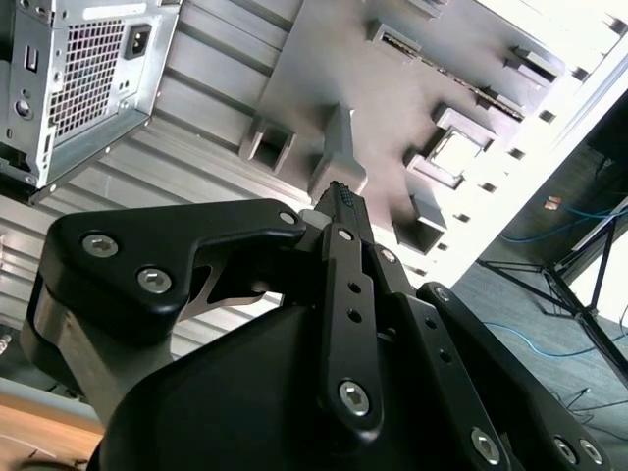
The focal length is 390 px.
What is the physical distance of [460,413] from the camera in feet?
0.235

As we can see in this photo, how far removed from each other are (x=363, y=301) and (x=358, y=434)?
3.6 cm

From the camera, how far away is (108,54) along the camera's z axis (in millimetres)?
262

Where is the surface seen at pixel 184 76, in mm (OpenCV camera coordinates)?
(-114, -139, 344)

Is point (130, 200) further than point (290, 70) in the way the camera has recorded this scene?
Yes

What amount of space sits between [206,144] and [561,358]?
6.317ft

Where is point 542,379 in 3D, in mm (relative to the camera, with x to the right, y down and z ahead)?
(1072, 688, 1798)

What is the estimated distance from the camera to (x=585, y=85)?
0.333m

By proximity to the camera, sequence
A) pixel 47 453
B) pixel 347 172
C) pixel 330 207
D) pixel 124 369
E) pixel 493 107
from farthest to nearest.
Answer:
pixel 47 453 → pixel 493 107 → pixel 347 172 → pixel 330 207 → pixel 124 369

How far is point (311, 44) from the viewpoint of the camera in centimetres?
32.0

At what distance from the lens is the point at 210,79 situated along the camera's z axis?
34.4 centimetres

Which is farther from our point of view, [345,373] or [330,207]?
[330,207]

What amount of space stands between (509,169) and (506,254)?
1206 mm

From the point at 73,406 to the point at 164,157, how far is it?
79.0 cm

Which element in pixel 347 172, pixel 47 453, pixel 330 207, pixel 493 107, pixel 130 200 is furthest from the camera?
pixel 47 453

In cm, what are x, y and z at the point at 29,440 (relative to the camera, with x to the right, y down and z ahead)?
(-64.2, 47.2, 87.3)

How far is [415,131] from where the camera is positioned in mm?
353

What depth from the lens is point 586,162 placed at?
124.1cm

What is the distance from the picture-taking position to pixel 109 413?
0.221 ft

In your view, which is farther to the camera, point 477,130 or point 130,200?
point 130,200

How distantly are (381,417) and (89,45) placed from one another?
26.8 cm

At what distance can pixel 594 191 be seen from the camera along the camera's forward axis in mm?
1293
